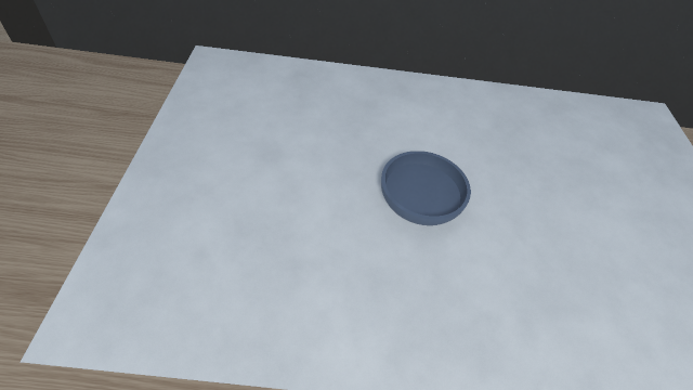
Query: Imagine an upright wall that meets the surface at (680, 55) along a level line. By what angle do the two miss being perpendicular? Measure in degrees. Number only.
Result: 90
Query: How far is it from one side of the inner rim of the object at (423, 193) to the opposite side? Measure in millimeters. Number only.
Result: 87
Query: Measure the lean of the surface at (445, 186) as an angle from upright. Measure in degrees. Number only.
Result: 90
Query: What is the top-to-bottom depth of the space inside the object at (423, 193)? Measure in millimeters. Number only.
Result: 14
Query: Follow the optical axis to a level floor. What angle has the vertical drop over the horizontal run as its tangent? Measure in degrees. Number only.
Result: 50
